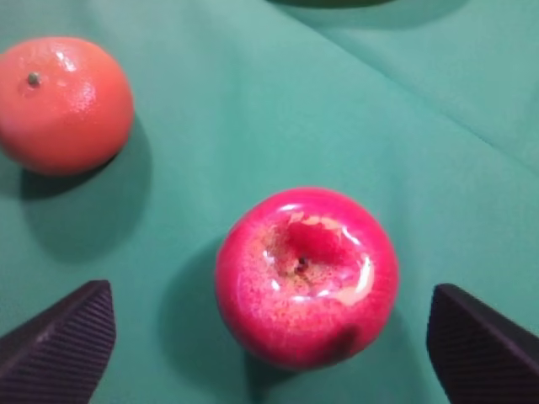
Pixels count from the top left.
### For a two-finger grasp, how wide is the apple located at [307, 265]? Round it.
7 cm

